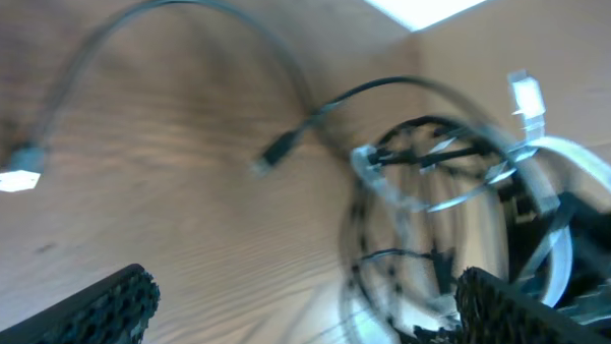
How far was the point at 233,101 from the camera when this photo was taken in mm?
393

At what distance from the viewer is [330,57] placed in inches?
22.90

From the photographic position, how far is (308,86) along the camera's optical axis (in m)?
0.516

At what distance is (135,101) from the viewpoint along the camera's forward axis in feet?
0.995

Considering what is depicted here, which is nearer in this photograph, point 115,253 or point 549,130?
point 115,253

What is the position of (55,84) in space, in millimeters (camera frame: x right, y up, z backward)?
(-196, 68, -256)

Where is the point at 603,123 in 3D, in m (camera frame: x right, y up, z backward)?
(0.664, 0.108, -0.725)

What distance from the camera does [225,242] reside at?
0.354 meters

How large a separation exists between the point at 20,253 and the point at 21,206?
0.033 meters

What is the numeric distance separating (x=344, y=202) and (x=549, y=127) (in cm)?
60.1

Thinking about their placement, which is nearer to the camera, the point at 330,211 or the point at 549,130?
the point at 330,211

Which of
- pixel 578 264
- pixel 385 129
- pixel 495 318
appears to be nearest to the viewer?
pixel 495 318

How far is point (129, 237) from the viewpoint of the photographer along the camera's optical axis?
0.281 metres

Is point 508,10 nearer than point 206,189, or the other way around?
point 206,189

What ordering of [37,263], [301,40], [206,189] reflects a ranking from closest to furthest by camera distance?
1. [37,263]
2. [206,189]
3. [301,40]

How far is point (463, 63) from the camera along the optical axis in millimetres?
898

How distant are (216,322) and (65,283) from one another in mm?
142

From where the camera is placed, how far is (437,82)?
943 mm

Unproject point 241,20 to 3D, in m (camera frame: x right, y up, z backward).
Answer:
(-0.083, 0.196, -0.425)

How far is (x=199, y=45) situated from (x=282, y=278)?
0.291 metres

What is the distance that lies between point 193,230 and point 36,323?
27.4 cm

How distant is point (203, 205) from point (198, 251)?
4.7 cm

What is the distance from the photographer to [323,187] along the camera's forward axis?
504 millimetres
